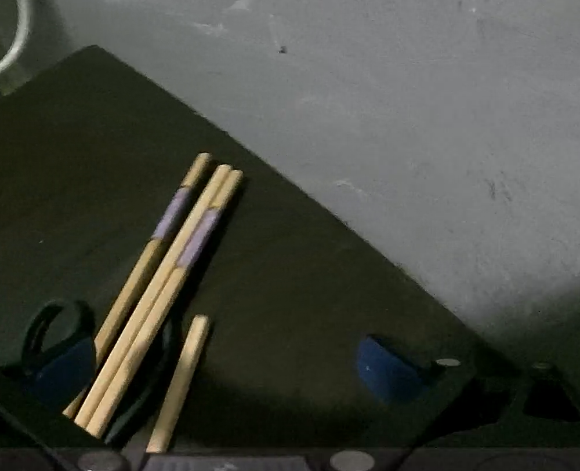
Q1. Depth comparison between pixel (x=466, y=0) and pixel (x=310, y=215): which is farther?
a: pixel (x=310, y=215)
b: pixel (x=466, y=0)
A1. a: pixel (x=310, y=215)

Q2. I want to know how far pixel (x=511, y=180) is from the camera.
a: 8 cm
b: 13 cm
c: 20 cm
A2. b: 13 cm

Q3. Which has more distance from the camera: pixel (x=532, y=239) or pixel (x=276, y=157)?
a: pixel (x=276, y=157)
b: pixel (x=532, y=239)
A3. a: pixel (x=276, y=157)

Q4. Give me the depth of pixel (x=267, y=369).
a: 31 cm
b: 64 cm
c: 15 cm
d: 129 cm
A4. c: 15 cm

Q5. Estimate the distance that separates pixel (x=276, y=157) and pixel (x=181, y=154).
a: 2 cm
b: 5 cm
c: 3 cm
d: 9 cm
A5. b: 5 cm

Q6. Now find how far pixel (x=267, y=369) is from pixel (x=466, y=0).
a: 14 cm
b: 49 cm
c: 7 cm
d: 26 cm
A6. a: 14 cm

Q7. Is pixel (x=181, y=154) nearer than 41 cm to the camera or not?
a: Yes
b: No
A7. a: Yes

